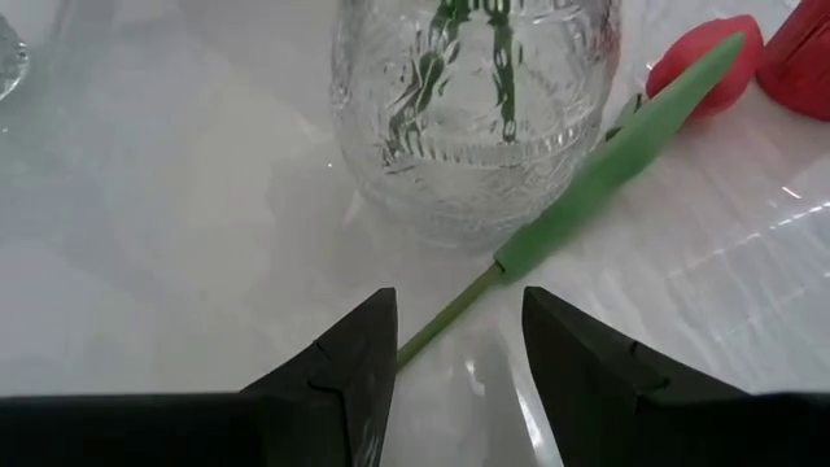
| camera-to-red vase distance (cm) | 17.5 |
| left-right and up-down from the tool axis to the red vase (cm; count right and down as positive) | 14.6, -5.9 |
